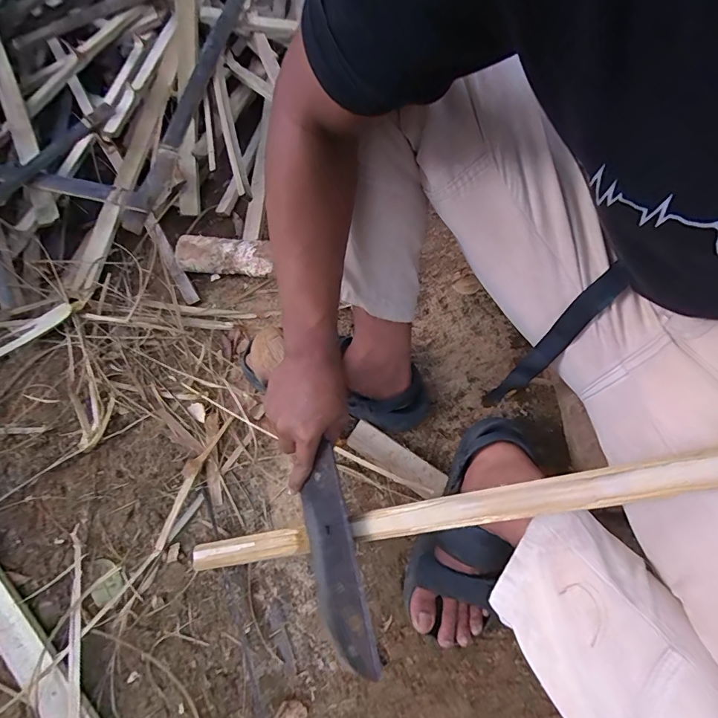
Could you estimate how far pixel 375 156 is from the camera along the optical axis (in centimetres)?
40.4

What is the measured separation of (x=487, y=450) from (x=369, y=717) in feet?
1.078

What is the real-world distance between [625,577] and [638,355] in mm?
181

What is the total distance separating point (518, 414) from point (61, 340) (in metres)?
0.723

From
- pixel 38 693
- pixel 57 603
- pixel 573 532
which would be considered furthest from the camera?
pixel 57 603

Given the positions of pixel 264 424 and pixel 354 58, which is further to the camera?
pixel 264 424

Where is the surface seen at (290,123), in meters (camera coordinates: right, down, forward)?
(-0.053, -0.183, 0.323)

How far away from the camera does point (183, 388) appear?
628mm

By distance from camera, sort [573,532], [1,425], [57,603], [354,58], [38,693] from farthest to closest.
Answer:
[1,425] → [57,603] → [38,693] → [573,532] → [354,58]

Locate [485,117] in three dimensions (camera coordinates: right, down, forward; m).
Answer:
(0.109, -0.207, 0.356)

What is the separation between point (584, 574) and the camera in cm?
34.7

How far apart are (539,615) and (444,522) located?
0.364ft

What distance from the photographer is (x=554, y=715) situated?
1.557ft

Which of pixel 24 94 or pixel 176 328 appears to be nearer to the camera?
pixel 176 328

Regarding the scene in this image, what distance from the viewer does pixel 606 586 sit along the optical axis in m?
0.330

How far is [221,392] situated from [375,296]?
0.291m

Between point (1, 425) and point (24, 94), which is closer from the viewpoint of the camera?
point (1, 425)

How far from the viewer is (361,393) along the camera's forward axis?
553mm

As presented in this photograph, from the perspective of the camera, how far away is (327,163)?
13.69 inches

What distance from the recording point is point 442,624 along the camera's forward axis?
471 millimetres

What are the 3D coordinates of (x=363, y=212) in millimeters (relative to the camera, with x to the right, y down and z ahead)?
(4, -155, 441)

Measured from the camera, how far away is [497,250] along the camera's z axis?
405 mm

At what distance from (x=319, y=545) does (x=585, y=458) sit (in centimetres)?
32.6
